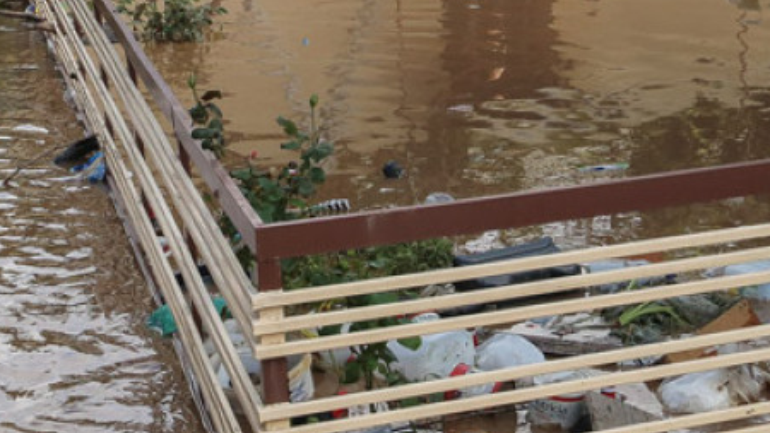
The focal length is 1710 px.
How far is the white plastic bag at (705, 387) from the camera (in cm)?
498.8
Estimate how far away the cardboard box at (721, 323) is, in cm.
531.2
